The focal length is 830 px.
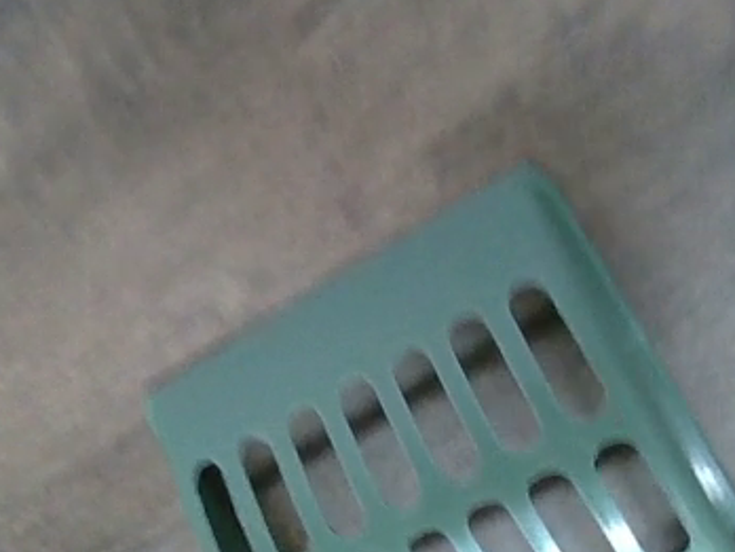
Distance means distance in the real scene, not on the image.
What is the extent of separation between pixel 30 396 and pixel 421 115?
0.096 m

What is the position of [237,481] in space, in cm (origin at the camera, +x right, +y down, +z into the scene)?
(-2.3, 3.6, 14.2)

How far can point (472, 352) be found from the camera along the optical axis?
0.452ft

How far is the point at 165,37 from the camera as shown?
0.480 ft

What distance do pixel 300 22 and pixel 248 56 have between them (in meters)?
0.011

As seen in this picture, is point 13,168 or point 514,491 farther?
point 13,168

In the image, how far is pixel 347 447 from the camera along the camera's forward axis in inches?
5.32

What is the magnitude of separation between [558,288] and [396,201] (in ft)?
0.106

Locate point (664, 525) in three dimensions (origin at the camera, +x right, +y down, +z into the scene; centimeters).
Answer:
(4.5, 3.8, 12.6)

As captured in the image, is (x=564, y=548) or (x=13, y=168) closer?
(x=564, y=548)

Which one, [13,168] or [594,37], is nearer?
[594,37]

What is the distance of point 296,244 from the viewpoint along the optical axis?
14.9cm

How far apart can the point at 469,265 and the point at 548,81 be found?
0.032 m

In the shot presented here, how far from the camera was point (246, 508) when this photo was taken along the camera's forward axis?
0.140 m

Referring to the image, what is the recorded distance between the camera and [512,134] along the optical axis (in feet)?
0.459

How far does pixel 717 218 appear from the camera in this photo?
0.137 m

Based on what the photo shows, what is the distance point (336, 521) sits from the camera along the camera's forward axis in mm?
140

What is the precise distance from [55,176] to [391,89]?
0.214 feet

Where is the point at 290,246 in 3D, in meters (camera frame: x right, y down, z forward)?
(-0.014, -0.005, 0.149)

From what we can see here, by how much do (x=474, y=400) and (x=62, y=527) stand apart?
0.317ft

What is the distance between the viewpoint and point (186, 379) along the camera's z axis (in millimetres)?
156
